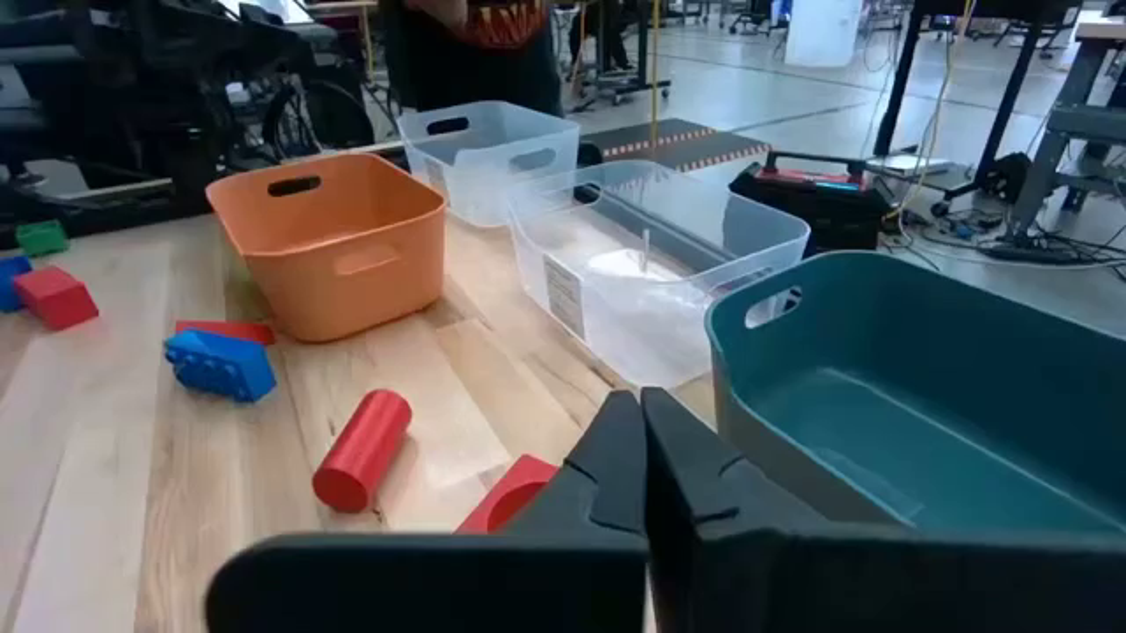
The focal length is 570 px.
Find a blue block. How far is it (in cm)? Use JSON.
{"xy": [222, 366], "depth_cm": 34.1}
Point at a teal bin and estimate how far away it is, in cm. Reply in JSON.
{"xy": [915, 387], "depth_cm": 32.6}
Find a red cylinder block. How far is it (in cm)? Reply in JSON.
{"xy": [361, 447], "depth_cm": 28.0}
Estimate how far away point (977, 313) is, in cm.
29.1
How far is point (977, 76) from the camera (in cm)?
422.8
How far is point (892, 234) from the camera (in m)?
2.627
